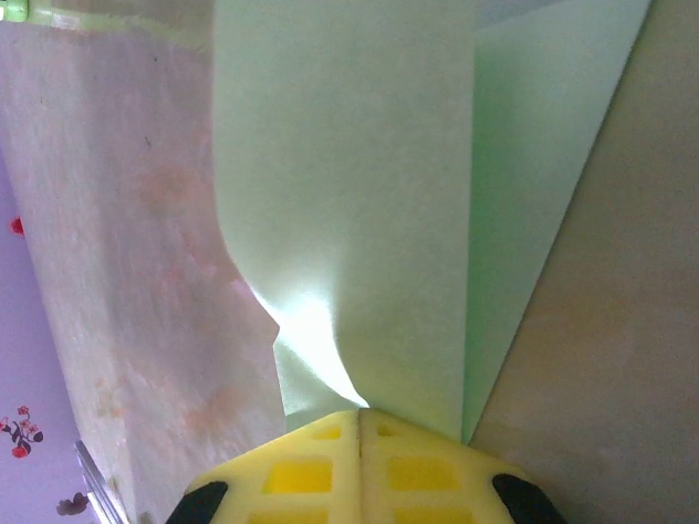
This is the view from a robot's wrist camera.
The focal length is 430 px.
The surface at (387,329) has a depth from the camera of 82 mm.
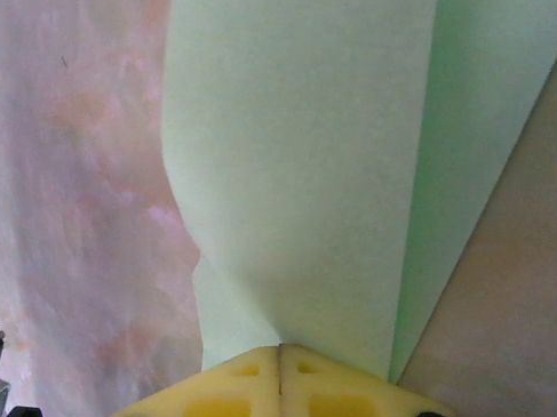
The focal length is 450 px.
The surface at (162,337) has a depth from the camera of 142 mm.
